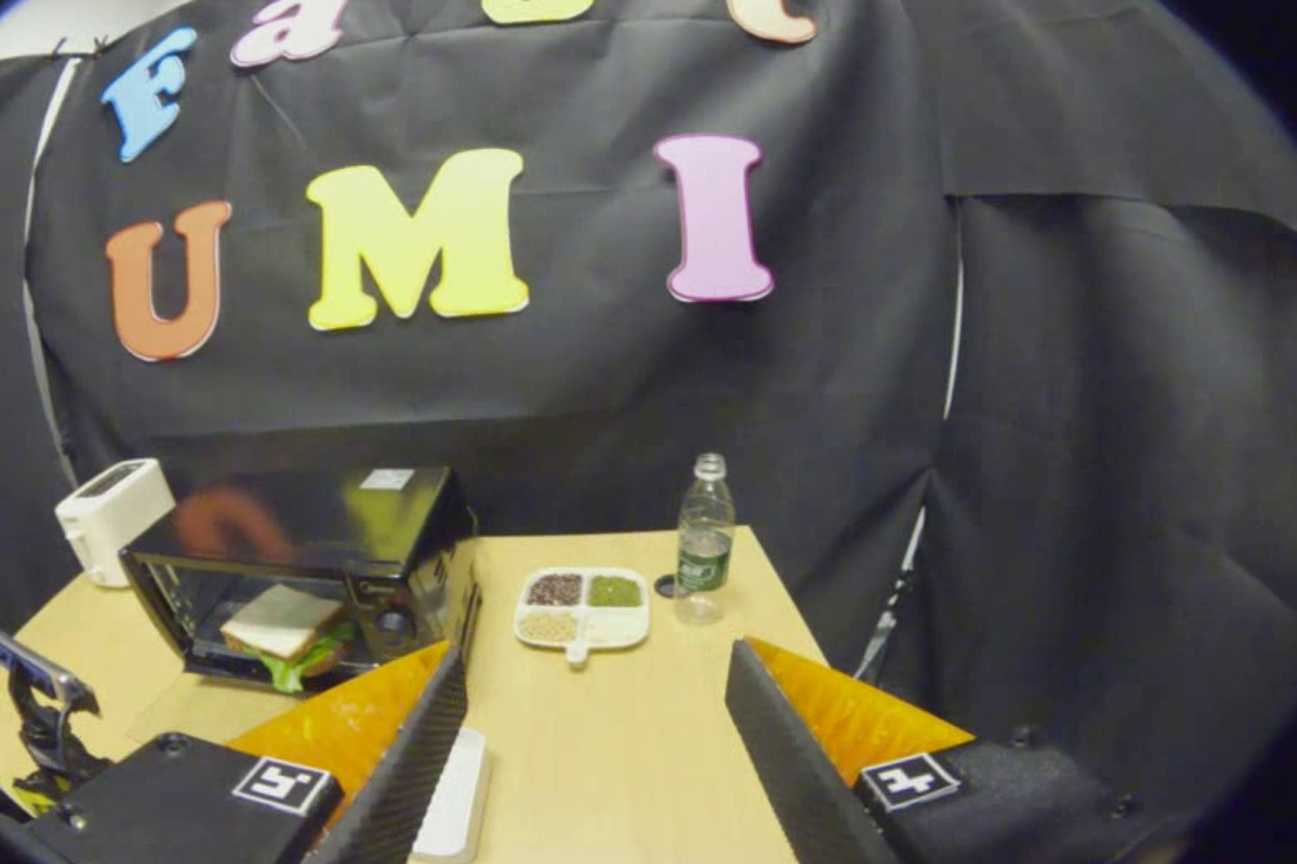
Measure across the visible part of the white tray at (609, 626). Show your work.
True span: about 15.8 cm
Opposite edges: (516, 608), (649, 608)
Apparent span = 649 - 516 = 133 px
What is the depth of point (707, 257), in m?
0.716
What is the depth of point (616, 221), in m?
0.707
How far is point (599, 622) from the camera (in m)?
0.579
